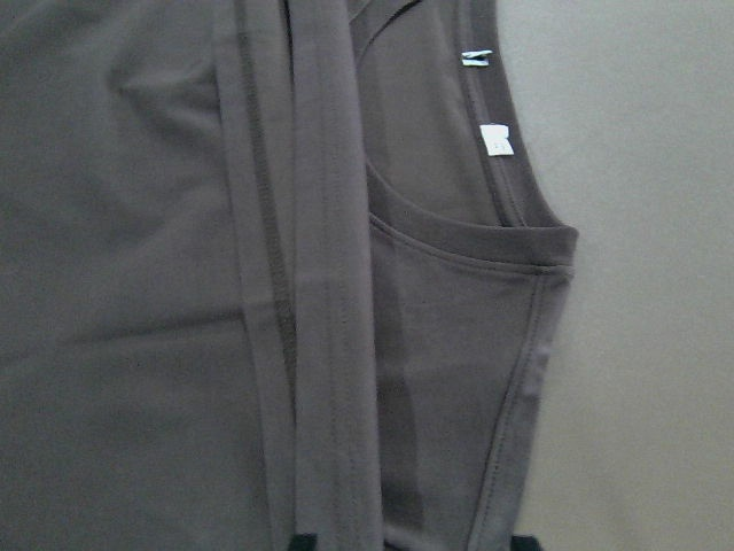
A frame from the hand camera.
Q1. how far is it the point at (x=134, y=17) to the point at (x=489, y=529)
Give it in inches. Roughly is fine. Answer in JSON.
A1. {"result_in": 13}

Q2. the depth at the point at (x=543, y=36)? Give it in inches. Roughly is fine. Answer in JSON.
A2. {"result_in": 11}

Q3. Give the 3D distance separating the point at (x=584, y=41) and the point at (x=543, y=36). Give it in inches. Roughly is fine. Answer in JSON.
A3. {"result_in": 1}

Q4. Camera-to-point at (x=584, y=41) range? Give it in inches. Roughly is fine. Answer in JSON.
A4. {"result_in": 11}

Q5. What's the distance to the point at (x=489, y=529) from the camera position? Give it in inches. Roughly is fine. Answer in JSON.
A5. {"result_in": 8}

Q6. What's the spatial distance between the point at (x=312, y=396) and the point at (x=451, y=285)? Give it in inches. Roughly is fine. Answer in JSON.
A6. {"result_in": 3}

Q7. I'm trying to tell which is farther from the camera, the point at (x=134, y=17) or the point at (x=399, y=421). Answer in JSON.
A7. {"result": "point at (x=134, y=17)"}

